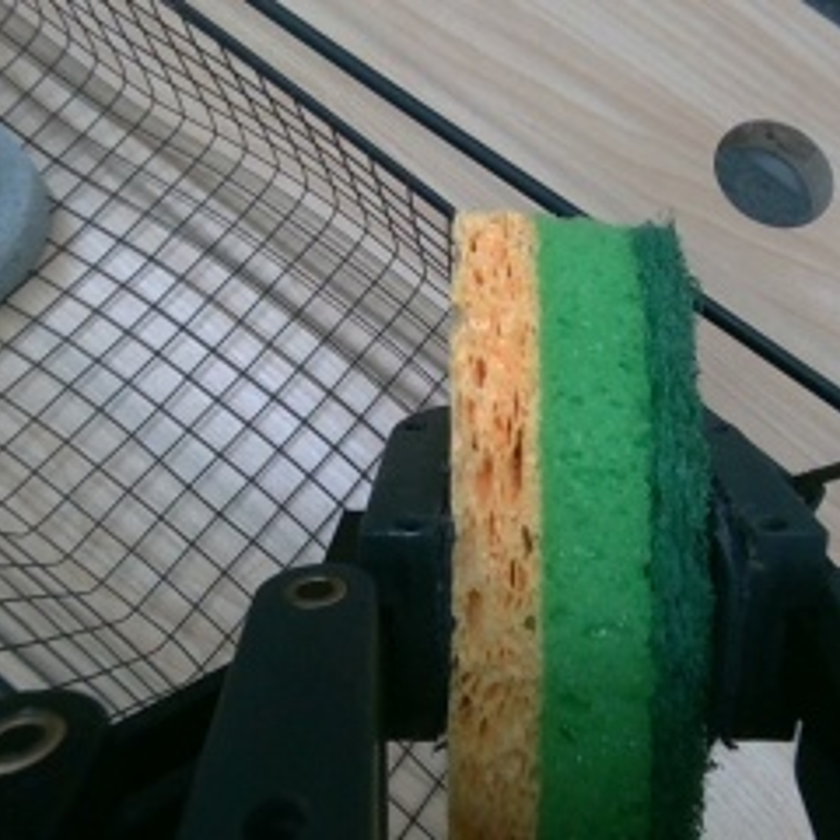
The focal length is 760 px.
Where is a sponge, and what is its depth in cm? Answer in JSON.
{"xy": [582, 593], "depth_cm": 7.4}
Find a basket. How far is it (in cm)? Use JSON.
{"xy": [61, 474], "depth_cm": 23.7}
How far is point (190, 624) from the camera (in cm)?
22.8
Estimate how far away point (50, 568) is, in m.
0.23
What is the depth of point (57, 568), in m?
0.23
